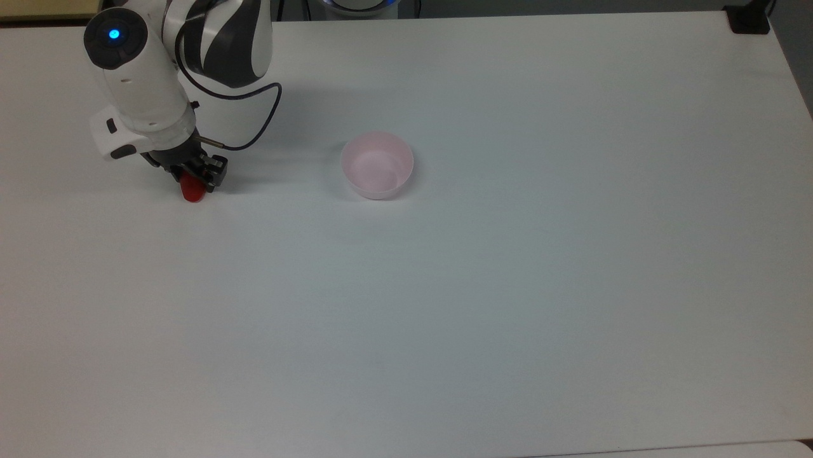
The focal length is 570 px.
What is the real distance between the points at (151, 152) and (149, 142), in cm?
6.1
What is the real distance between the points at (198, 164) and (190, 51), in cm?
20.4
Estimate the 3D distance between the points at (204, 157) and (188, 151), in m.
0.05
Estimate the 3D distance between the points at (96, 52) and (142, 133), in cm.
12.8
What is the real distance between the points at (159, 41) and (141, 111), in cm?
8.6
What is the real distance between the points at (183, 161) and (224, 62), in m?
0.20
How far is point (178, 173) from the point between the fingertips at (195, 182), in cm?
2.9
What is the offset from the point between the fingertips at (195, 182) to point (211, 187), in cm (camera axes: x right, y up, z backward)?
3.1, -1.0, 1.8
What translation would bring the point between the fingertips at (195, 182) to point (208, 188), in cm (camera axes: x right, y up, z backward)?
2.9, -1.2, 2.2
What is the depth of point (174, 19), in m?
0.66
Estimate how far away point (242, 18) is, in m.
0.66
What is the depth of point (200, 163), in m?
0.83
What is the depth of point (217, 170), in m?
0.84
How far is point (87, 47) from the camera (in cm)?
60.6
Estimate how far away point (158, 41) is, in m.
0.63
